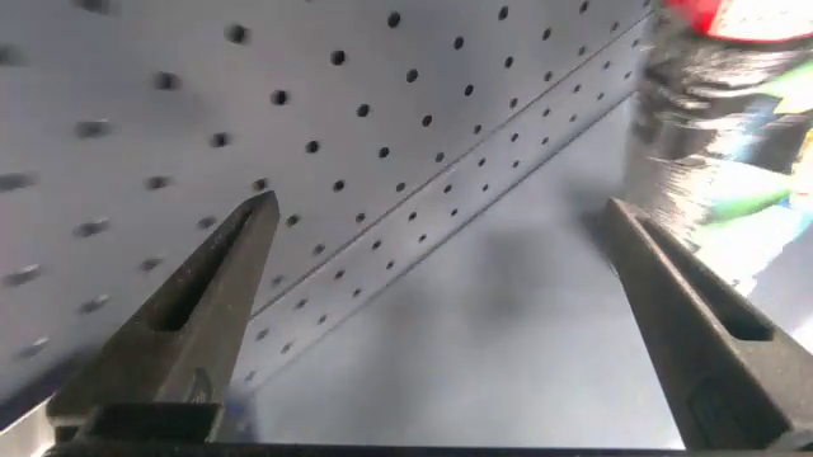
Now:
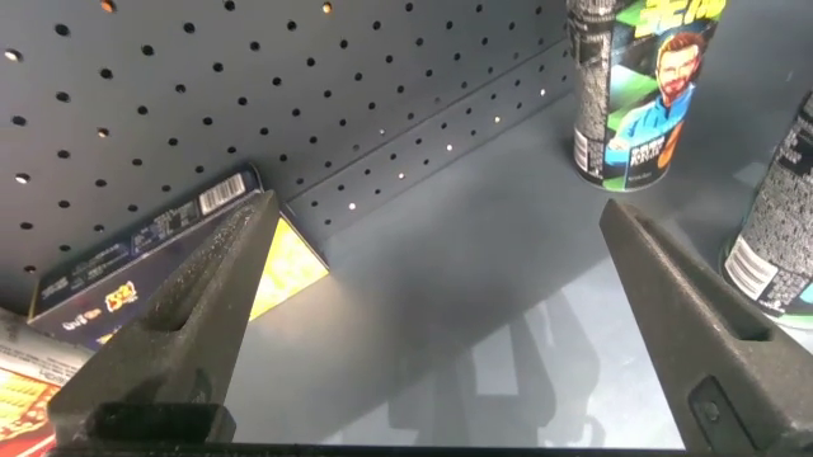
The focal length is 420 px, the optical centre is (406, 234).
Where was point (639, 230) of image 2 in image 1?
on the gripper
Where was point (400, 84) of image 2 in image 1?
[338, 178]
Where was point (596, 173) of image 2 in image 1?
hidden
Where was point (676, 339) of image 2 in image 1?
on the gripper
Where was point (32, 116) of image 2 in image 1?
out of view
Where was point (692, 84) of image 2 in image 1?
out of view
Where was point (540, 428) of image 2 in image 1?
out of view
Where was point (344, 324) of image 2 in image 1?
out of view
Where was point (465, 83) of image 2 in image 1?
[441, 153]
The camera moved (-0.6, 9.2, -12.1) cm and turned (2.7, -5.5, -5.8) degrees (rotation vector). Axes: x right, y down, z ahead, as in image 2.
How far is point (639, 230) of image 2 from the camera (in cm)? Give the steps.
In image 1: it moves with the camera, so can't triangulate
Estimated depth ≈ 10.6 cm
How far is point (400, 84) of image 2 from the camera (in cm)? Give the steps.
In image 1: (338, 178)
Lens distortion: small
With the camera's turn undone = (338, 178) rotated by (-2.7, 5.5, 5.8) degrees = (384, 194)
Disparity in y = 194 - 84 = 110 px
Pixels from centre = 194 - 234 = -40 px
Depth = (focal length · move down - pixels from centre · move ahead) / disparity = (420 · 9.2 - (-40) · (-12.1)) / 110 = (3864 - 484) / 110 = 3380 / 110 = 30.7 cm
